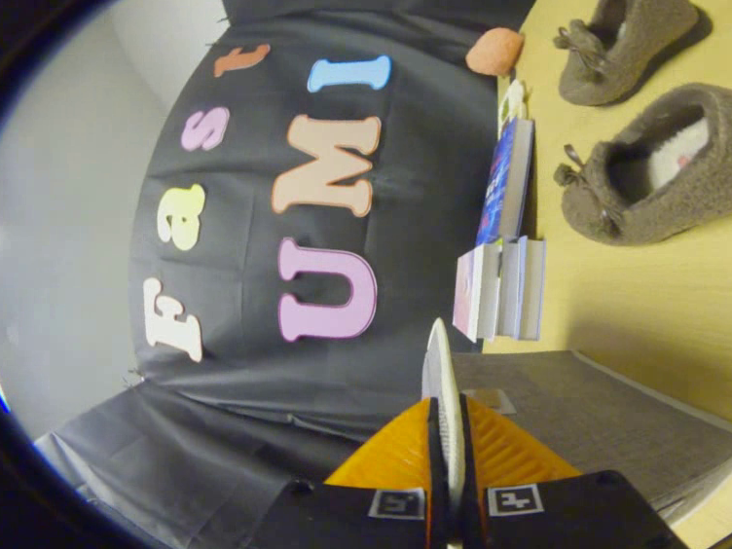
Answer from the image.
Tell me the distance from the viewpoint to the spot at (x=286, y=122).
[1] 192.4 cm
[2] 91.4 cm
2
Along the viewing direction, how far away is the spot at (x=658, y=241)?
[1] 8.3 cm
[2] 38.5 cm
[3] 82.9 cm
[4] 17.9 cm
4
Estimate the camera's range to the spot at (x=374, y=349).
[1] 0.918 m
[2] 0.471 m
1
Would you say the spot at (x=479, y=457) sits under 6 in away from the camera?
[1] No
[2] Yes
2
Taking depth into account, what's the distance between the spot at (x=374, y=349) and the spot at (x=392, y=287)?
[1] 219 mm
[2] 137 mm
1
